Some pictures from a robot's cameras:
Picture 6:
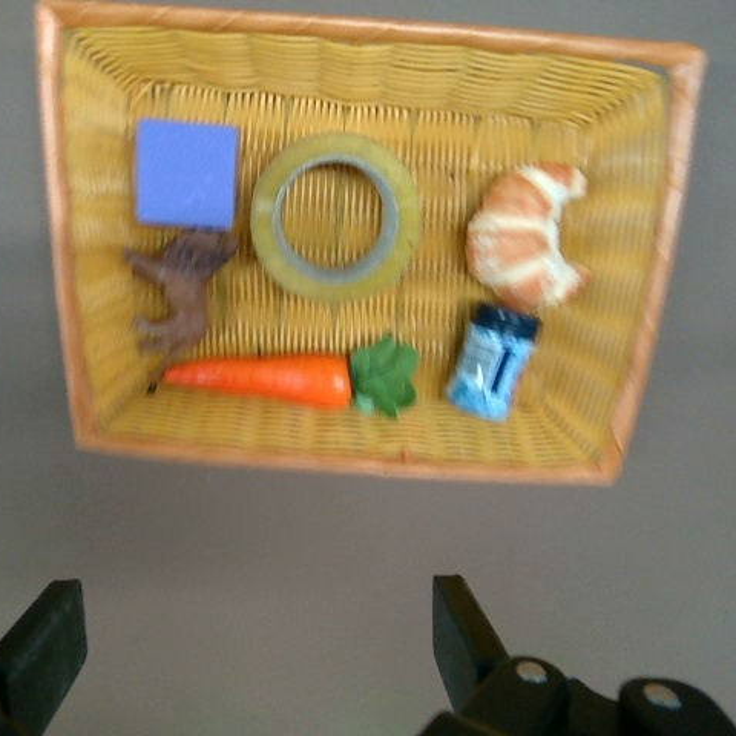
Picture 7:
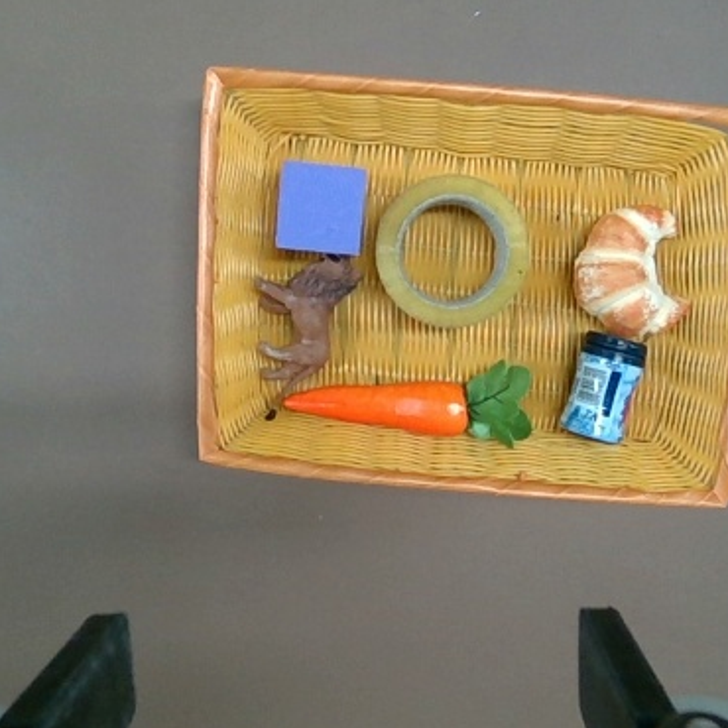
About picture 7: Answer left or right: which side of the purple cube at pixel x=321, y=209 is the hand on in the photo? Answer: right
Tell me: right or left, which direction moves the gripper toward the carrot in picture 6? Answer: right
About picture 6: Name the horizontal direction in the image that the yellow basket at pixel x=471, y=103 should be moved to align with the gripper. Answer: left
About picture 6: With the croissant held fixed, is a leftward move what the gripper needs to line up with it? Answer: No
